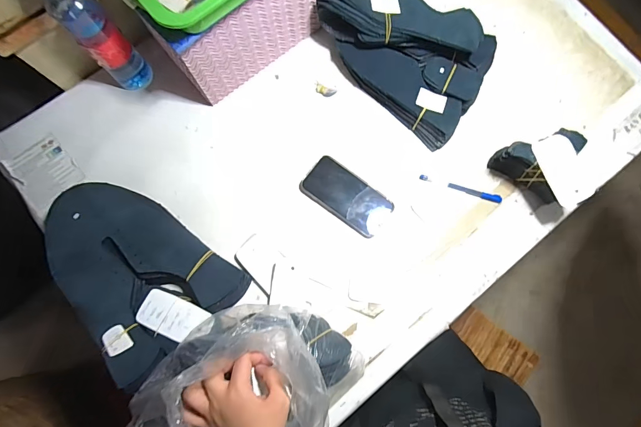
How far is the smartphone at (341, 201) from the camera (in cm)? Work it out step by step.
Opposite edges: (310, 170), (384, 224)
Actual span across the view ≈ 15.0 cm
Span in pixels = √((384 - 310)² + (224 - 170)²) = 92 px
Focal length ≈ 350 px
Distance from the camera = focal length · actual span / span in pixels = 350 · 15.0 / 92 = 57.1 cm
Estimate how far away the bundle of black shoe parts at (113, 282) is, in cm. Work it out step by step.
Opposite edges: (53, 202), (177, 345)
Actual span across the view ≈ 28.4 cm
Span in pixels = √((177 - 53)² + (345 - 202)²) = 189 px
Distance from the camera = focal length · actual span / span in pixels = 350 · 28.4 / 189 = 52.6 cm
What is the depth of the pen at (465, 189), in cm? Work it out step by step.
Opposite edges: (418, 177), (502, 200)
Actual span across the view ≈ 14.7 cm
Span in pixels = √((502 - 418)² + (200 - 177)²) = 87 px
Distance from the camera = focal length · actual span / span in pixels = 350 · 14.7 / 87 = 59.1 cm
